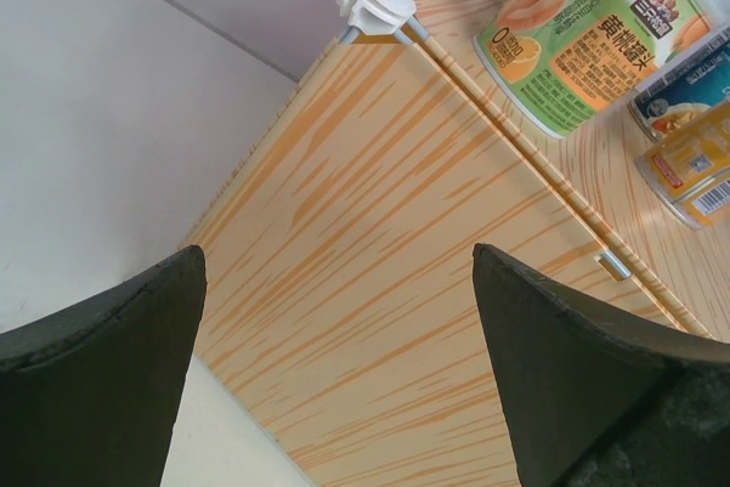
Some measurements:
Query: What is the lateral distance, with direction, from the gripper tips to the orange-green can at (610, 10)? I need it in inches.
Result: 5 in to the right, roughly.
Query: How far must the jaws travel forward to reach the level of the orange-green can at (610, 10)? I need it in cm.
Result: 11 cm ahead.
